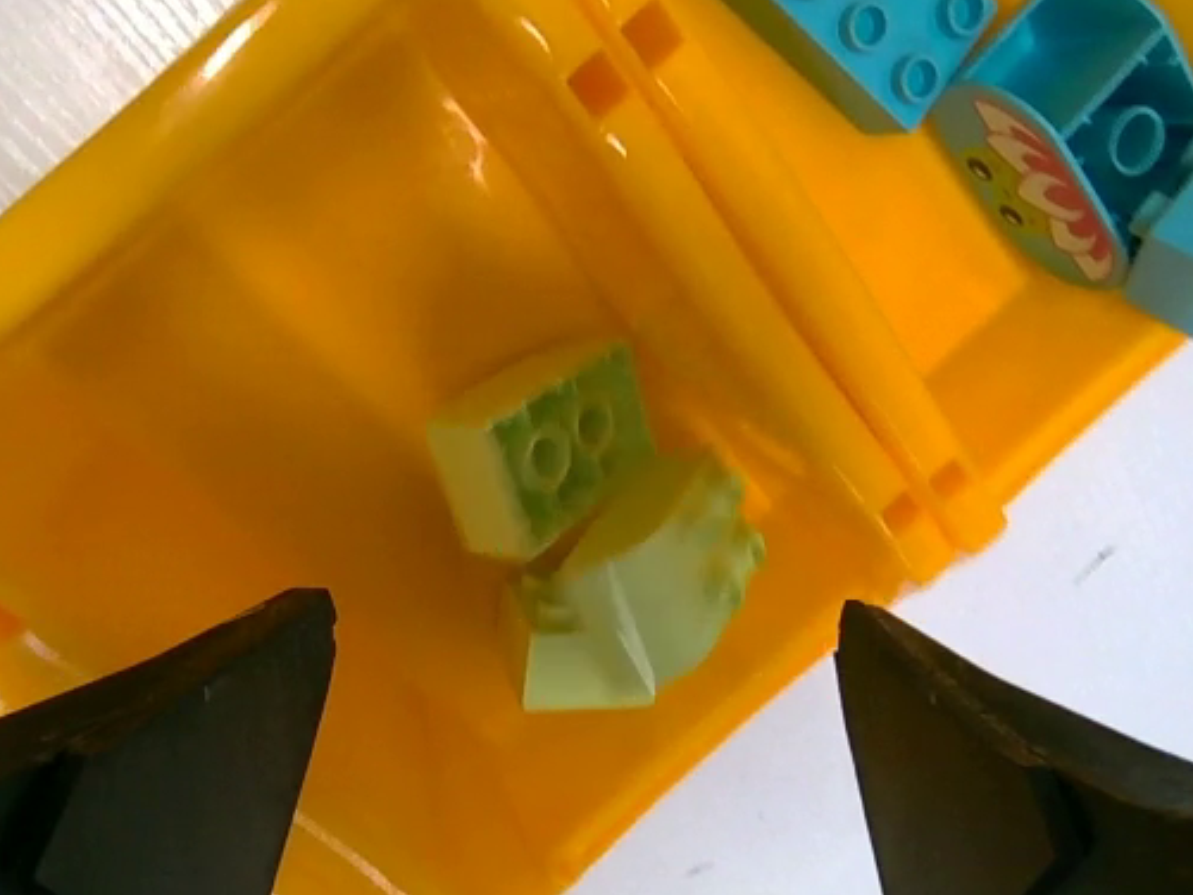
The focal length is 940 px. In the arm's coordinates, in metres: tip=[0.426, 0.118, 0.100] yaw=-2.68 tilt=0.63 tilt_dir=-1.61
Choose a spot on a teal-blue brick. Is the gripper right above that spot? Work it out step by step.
Teal-blue brick: at (872, 15)
Where the gripper would land: (509, 515)
Error right in the image ≈ 0.079 m
Error up in the image ≈ 0.098 m
Image right, in the arm's axes = (cos(yaw), sin(yaw)) = (cos(-2.68), sin(-2.68)) = (-0.895, -0.445)
Image up, in the arm's axes = (-sin(yaw), cos(yaw)) = (0.445, -0.895)
Move = error right × image right + error up × image up = 0.079 × (-0.895, -0.445) + 0.098 × (0.445, -0.895) = (-0.027, -0.123) m
Goal = tip + move = (0.426, 0.118) + (-0.027, -0.123) = (0.399, -0.005) m
Length of the move = √((-0.027)² + (-0.123)²) = 0.126 m
Lined up (within 0.02 m)? 0.126 ≥ 0.02, so no
